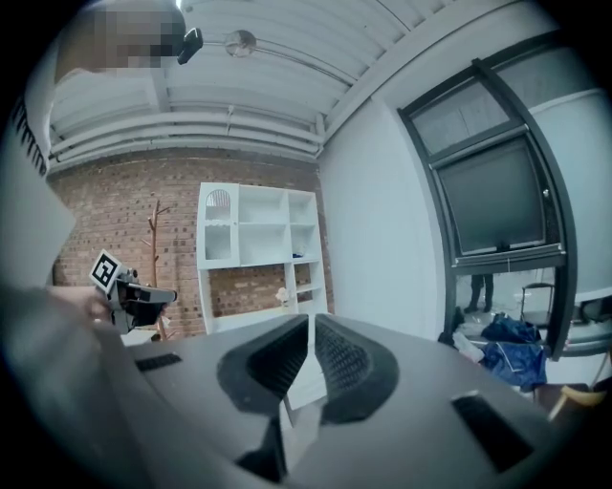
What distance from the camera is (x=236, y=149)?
1.394 meters

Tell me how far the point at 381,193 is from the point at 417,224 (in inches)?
15.78

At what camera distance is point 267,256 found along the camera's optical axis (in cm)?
132.6

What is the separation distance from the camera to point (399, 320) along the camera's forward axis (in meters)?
0.946

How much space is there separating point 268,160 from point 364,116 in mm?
1158

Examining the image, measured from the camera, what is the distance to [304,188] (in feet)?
5.639

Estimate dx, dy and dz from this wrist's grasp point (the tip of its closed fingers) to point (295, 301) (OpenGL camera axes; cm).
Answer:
(-10.6, -41.9, -105.0)

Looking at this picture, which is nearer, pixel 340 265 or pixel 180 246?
pixel 180 246

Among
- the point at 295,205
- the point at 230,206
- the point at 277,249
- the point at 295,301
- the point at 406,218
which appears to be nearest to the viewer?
the point at 406,218

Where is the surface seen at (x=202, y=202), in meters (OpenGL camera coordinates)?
(-0.798, 0.312, -0.913)

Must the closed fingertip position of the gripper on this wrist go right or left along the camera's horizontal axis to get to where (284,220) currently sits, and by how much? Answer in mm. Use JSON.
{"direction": "left", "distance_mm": 215}

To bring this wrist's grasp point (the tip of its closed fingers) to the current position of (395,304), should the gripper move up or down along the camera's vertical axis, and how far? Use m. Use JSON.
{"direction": "down", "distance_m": 0.411}

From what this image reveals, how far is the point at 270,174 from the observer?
1.535 meters

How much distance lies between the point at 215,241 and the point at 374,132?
162.9 centimetres

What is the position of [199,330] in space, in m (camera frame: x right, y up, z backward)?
(-1.001, -0.786, -1.014)

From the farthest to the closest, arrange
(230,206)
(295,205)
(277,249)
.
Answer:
1. (295,205)
2. (277,249)
3. (230,206)

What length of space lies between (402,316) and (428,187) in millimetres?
1008

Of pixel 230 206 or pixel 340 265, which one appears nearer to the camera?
pixel 230 206

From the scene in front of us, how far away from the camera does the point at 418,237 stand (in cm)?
83.0

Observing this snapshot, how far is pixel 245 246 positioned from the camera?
4.095 ft

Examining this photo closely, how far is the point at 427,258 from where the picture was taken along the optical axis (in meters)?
0.775

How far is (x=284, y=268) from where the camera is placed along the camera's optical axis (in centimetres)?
137.9

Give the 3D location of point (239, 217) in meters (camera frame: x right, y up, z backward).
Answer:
(-0.648, 0.255, -1.252)

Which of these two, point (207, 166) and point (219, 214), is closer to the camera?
point (219, 214)

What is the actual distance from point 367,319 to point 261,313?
0.989 m

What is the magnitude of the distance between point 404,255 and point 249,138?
1.837m

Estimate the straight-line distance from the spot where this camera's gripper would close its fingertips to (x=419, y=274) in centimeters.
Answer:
105.5
